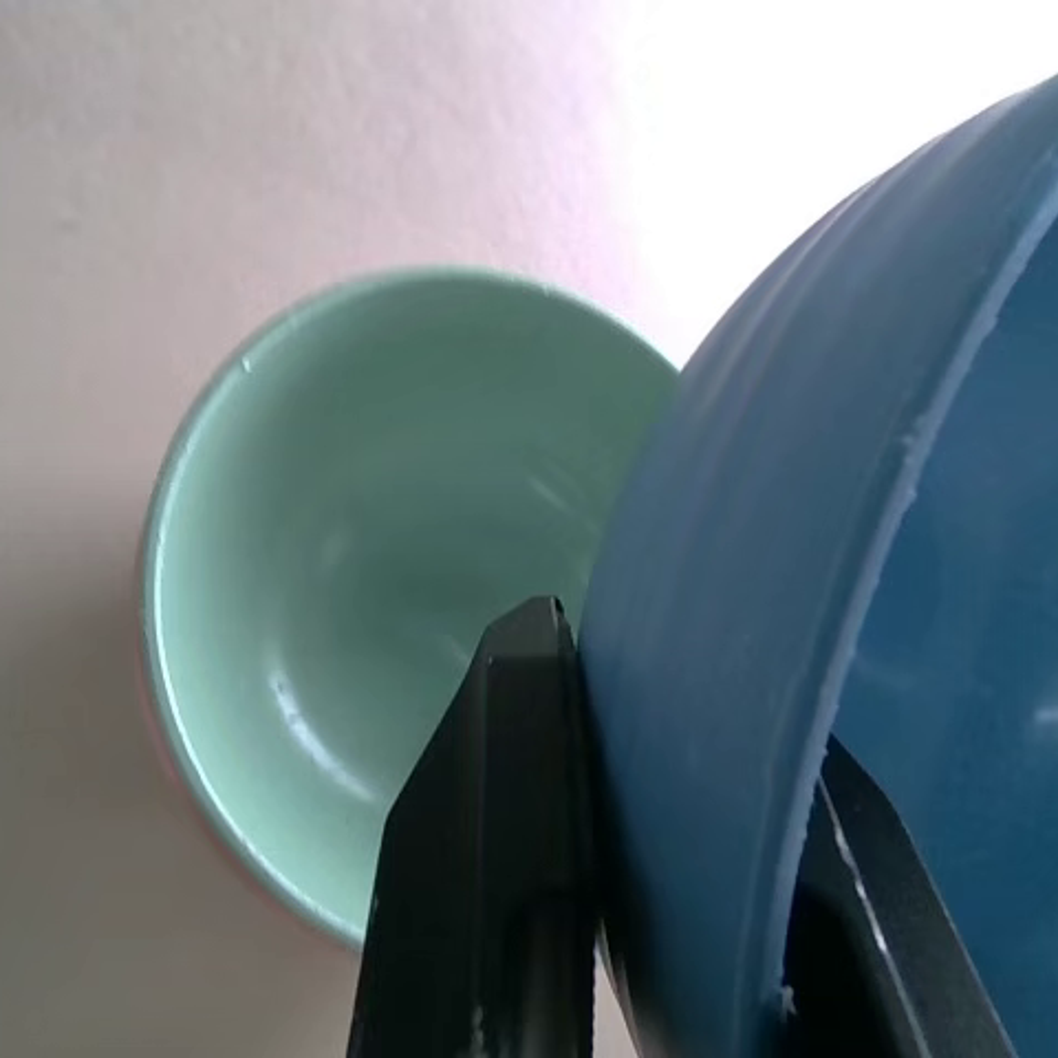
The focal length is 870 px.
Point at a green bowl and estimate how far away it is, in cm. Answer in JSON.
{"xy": [281, 622], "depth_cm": 16.7}
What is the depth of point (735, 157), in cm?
33.0
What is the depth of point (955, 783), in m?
0.147
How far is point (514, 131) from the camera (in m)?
0.273
